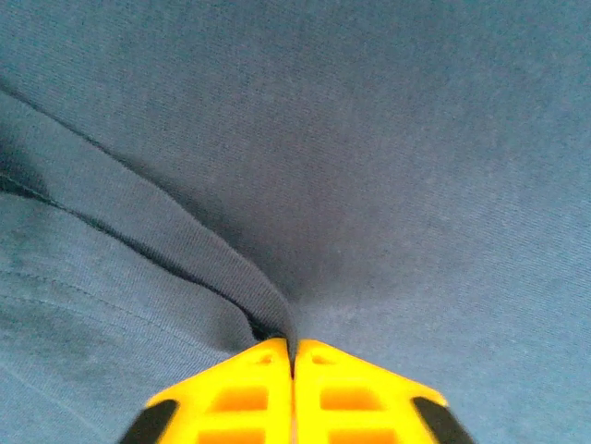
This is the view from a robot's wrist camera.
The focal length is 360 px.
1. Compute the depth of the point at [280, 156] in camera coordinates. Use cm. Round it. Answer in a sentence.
The camera is separated from the point at [280, 156] by 9 cm.
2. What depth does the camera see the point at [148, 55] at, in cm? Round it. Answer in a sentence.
The depth of the point at [148, 55] is 8 cm.
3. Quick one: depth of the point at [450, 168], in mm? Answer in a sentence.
Looking through the camera, the point at [450, 168] is about 92 mm away.
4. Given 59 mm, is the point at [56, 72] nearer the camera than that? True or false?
False
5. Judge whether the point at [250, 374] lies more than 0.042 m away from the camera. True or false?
True
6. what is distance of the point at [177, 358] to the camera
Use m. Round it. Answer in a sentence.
The point at [177, 358] sits 0.11 m from the camera.
